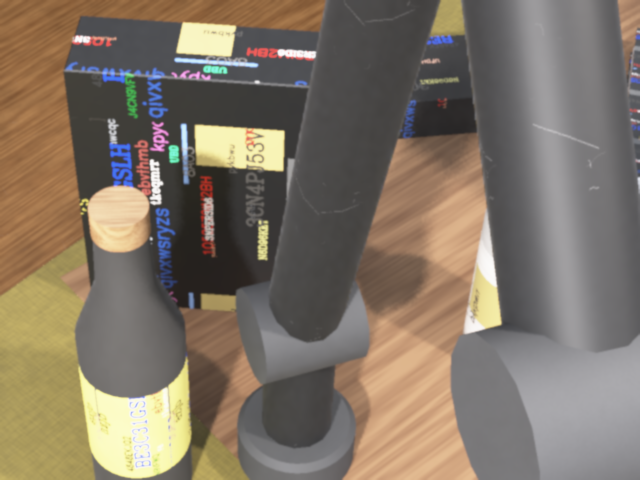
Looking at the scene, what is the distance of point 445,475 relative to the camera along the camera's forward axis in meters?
0.817

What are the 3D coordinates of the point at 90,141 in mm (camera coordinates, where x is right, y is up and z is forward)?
(-141, 60, 799)

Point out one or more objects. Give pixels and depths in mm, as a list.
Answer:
- bottle [132,350]: 684 mm

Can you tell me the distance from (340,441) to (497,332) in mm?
439

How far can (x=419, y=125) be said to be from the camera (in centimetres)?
103.2

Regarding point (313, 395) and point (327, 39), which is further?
point (313, 395)

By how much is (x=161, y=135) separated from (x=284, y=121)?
77 mm

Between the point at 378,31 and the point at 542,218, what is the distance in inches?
6.18

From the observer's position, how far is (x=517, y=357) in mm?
351

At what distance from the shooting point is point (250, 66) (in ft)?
2.526

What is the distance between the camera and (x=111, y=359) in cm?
68.7

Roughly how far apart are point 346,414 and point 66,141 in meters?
1.426

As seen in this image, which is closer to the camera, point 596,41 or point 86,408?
point 596,41

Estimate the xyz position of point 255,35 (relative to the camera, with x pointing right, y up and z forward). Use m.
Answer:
(-0.039, 0.124, 0.791)

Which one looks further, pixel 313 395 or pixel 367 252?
pixel 367 252

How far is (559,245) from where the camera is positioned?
35.2 cm

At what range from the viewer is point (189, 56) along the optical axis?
2.540 feet

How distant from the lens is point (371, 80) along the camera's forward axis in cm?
51.1
